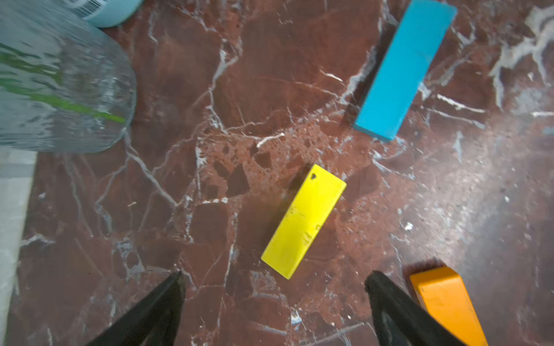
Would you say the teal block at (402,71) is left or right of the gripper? Right.
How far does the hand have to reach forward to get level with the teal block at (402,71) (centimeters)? 9.0 cm.
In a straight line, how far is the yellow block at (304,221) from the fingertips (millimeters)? 69 mm.
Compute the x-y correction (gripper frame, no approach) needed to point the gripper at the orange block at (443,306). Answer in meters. Right 0.120 m and down 0.054 m.
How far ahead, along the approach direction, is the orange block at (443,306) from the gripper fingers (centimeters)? 2.0 cm.
